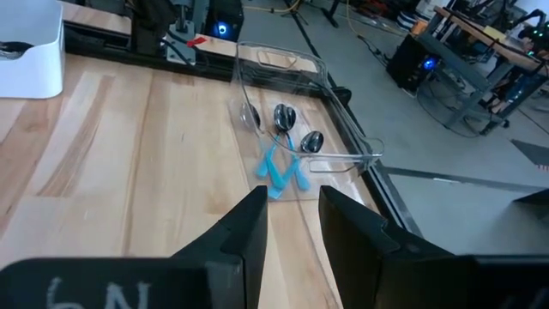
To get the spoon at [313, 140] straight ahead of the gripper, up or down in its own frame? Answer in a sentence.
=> It's down in the gripper's frame.
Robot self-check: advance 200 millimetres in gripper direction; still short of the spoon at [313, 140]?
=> yes
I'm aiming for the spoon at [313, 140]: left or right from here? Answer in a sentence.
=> For the spoon at [313, 140], it's right.
